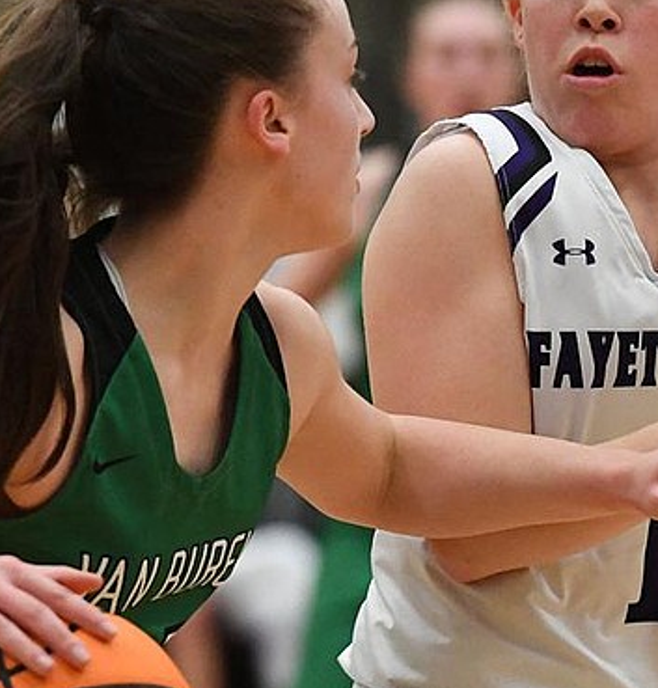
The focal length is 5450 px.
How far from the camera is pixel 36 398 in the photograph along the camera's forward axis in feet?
16.8

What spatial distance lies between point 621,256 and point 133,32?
88cm

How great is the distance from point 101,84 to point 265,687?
47.7ft

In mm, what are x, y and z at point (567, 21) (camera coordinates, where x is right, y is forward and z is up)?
(272, 6225, 368)

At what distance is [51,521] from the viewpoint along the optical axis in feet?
17.4

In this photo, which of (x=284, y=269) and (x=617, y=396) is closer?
(x=617, y=396)

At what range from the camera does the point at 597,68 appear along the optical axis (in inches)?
247

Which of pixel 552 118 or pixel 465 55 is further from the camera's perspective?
pixel 465 55

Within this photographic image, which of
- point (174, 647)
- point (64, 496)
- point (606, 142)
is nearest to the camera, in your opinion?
point (64, 496)

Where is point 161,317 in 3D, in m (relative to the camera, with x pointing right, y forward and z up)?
(-0.17, 5.56, 0.03)

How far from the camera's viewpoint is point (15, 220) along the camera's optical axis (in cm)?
520

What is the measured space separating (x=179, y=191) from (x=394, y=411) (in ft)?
2.47

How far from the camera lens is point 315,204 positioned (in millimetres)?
5722

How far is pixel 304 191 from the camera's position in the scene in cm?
569

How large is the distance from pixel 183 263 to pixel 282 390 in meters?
0.27

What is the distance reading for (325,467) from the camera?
597cm

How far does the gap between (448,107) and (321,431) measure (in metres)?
5.57

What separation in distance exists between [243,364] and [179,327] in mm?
147

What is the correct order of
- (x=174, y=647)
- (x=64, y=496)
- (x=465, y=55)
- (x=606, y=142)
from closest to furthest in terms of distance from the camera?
1. (x=64, y=496)
2. (x=606, y=142)
3. (x=465, y=55)
4. (x=174, y=647)

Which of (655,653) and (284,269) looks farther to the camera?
(284,269)

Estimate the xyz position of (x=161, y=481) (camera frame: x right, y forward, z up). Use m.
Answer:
(-0.17, 5.43, -0.14)

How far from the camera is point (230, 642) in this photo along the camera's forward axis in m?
20.1

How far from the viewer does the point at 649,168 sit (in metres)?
6.40
